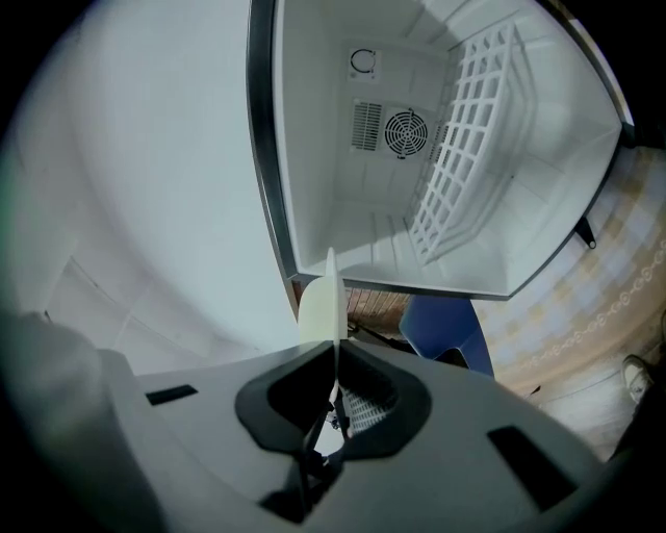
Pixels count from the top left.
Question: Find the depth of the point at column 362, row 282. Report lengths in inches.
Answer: 8.9

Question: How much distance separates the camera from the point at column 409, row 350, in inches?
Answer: 39.6

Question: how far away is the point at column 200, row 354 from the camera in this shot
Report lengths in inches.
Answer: 70.7

